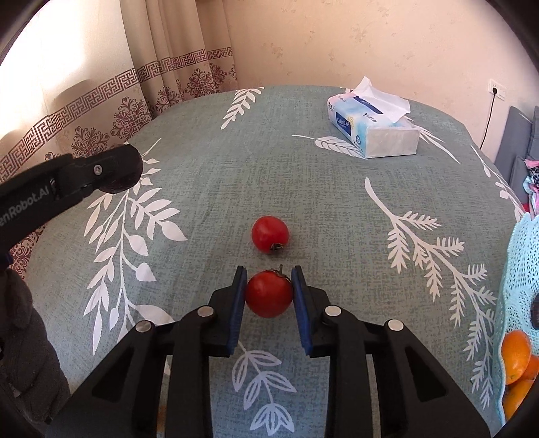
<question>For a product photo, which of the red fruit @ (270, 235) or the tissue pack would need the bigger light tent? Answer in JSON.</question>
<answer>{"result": "the tissue pack"}</answer>
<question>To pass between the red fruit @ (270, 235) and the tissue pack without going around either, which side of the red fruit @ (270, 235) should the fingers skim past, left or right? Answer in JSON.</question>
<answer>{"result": "right"}</answer>
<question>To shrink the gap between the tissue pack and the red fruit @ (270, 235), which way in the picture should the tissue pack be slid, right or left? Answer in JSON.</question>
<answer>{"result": "left"}</answer>
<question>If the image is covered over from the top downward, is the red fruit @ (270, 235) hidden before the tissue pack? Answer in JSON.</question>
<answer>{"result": "no"}</answer>
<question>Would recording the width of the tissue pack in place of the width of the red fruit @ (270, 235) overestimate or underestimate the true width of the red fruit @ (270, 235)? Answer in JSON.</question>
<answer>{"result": "overestimate"}</answer>
